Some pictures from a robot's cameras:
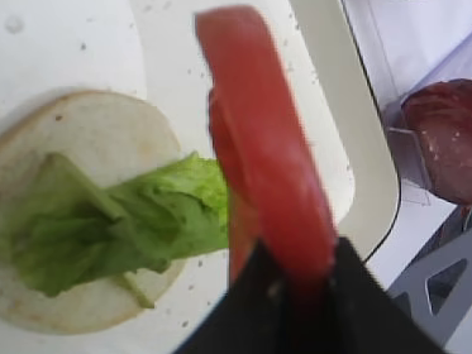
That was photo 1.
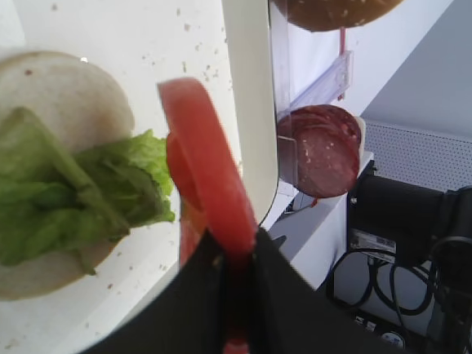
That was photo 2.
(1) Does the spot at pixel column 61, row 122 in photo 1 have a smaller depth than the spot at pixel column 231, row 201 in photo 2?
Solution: nope
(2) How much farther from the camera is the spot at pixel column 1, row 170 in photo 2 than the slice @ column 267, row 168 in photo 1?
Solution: 2.1 cm
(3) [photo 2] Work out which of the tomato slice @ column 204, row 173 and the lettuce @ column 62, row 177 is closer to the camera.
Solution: the tomato slice
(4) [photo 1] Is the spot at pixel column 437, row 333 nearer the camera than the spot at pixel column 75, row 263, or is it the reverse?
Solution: the spot at pixel column 75, row 263
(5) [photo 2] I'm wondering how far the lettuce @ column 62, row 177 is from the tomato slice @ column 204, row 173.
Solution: 6.2 cm
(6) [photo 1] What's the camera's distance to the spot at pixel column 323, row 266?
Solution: 10.1 cm
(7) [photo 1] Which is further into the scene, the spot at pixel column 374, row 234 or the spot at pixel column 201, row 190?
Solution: the spot at pixel column 374, row 234
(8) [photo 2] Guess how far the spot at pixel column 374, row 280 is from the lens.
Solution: 53.2 cm
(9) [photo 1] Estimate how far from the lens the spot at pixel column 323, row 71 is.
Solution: 30.0 cm
